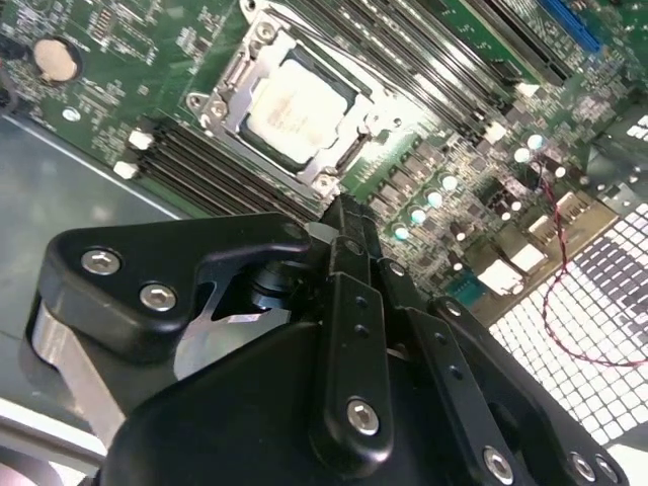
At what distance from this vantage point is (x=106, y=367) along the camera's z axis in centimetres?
6.5

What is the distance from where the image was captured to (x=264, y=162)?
0.756 ft

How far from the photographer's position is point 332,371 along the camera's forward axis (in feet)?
0.225

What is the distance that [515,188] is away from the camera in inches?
9.34

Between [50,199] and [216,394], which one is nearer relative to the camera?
[216,394]

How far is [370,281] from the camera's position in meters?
0.109

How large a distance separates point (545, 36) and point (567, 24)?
0.035 ft

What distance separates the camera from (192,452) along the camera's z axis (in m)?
0.053

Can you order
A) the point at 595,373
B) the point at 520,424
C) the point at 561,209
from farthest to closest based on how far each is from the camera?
the point at 561,209 > the point at 595,373 > the point at 520,424

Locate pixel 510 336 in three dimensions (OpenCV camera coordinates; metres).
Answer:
(0.107, 0.054, 0.227)

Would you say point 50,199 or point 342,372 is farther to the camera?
point 50,199

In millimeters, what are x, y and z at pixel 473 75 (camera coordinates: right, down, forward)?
(78, -85, 205)

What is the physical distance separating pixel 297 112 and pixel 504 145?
0.385ft

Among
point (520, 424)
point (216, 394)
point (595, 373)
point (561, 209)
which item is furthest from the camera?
point (561, 209)

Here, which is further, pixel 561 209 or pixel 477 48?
pixel 561 209

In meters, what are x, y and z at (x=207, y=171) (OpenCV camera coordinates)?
(-0.066, -0.040, 0.232)

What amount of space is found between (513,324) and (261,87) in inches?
7.52

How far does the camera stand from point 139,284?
0.070 metres

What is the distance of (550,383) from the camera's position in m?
0.192

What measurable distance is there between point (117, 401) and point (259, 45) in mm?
182

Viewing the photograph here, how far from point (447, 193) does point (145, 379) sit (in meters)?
0.209

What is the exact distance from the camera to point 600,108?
0.215 m

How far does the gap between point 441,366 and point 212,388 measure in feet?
0.151
